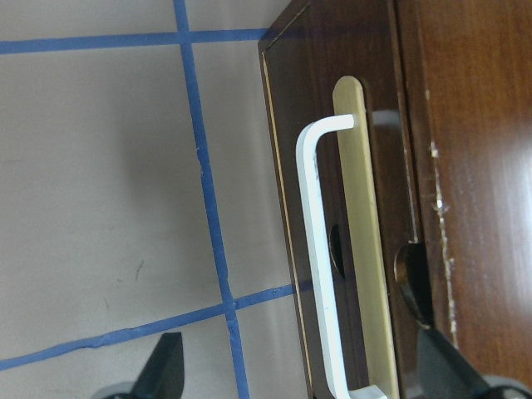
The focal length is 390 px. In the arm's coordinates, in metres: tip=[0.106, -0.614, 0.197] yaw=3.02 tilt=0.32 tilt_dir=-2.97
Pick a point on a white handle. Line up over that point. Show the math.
White handle: at (307, 141)
Where the gripper would land: (217, 261)
Error right in the image ≈ 0.021 m
Error up in the image ≈ 0.086 m
Image right, in the arm's axes = (cos(yaw), sin(yaw)) = (cos(3.02), sin(3.02)) = (-0.993, 0.121)
Image up, in the arm's axes = (-sin(yaw), cos(yaw)) = (-0.121, -0.993)
Move = error right * image right + error up * image up = 0.021 * (-0.993, 0.121) + 0.086 * (-0.121, -0.993) = (-0.031, -0.083) m
Target = tip + move = (0.106, -0.614) + (-0.031, -0.083) = (0.075, -0.697) m
Length of the move = sqrt((-0.031)^2 + (-0.083)^2) = 0.089 m
Lined up before moving (within 0.02 m)? 0.089 >= 0.02, so no
